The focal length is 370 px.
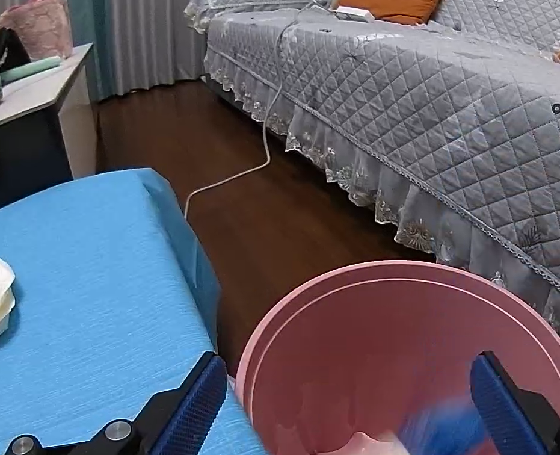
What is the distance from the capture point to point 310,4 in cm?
164.8

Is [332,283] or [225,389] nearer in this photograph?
[225,389]

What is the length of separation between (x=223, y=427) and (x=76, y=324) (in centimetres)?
12.8

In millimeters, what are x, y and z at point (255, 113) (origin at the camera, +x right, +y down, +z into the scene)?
(-86, -367, 1160)

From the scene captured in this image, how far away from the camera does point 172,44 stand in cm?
197.4

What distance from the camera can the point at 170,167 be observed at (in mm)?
1159

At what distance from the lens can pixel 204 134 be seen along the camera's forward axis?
4.492 feet

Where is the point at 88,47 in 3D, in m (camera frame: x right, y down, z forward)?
(-0.643, -0.578, 0.984)

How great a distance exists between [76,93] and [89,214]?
0.374 meters

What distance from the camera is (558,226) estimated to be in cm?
36.9

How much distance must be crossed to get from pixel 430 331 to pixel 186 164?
1.009 m

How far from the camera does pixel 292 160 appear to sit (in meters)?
1.143

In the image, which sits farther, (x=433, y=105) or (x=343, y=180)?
(x=343, y=180)

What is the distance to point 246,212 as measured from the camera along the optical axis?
910mm

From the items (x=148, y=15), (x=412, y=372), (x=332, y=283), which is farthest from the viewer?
(x=148, y=15)

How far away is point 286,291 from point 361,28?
652 mm

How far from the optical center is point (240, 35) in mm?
1172

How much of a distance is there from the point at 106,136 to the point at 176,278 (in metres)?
1.467

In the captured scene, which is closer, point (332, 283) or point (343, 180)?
point (332, 283)

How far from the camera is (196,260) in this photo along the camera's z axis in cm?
47.5

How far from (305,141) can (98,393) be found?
0.829 m

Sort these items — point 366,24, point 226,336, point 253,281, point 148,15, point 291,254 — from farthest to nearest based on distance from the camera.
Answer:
point 148,15 > point 366,24 > point 291,254 > point 253,281 > point 226,336

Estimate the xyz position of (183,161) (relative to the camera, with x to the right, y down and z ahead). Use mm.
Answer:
(-324, -217, 1185)
